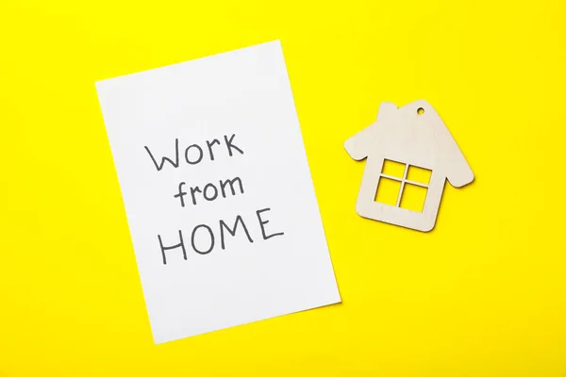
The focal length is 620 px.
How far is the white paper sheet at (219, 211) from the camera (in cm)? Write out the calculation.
Opposite edges: (187, 61), (247, 323)
Real span ~ 28.5 cm
Apparent span = sqrt((247 - 187)**2 + (323 - 61)**2) = 269 px
Distance from the camera = focal length * real span / apparent span = 620 * 28.5 / 269 = 65.7 cm
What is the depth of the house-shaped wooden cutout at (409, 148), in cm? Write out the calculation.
Opposite edges: (420, 99), (420, 231)
Real span ~ 13.8 cm
Apparent span = 231 - 99 = 132 px
Distance from the camera = focal length * real span / apparent span = 620 * 13.8 / 132 = 64.8 cm
